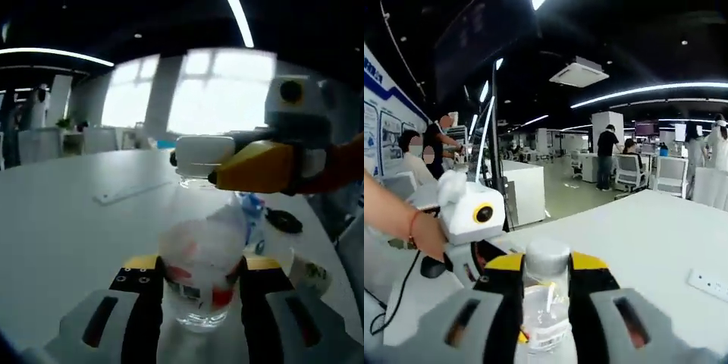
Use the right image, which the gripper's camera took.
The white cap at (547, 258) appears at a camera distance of 0.1 m.
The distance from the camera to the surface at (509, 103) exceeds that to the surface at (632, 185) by 2.4 m.
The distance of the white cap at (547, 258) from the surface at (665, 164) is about 2.3 m.
